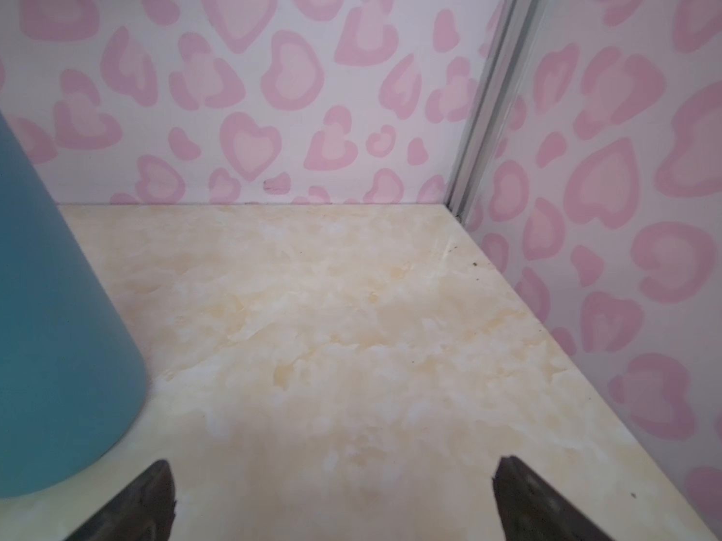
Verify: TCP axis passes within 2 in of the blue vase.
no
how far do I still have to push forward to be even with the blue vase
Reply in plain English.
1.6 in ahead.
